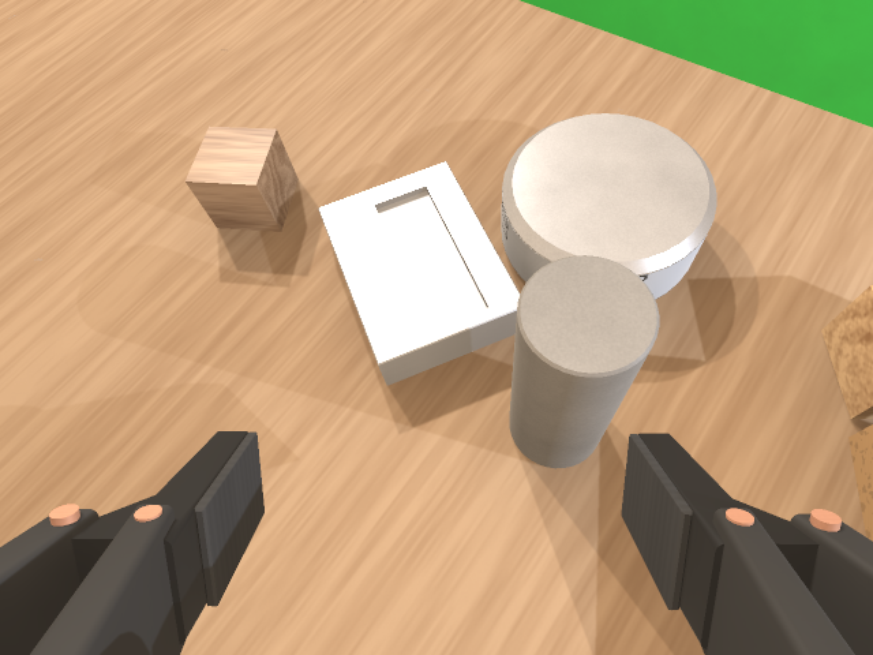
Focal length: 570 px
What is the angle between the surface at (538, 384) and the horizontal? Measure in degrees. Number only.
90

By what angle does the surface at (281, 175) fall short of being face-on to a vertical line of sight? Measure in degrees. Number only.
90

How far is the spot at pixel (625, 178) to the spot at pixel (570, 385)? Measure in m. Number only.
0.123

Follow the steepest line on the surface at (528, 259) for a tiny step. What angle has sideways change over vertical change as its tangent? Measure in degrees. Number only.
0

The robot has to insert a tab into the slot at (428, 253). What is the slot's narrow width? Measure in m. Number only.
0.025

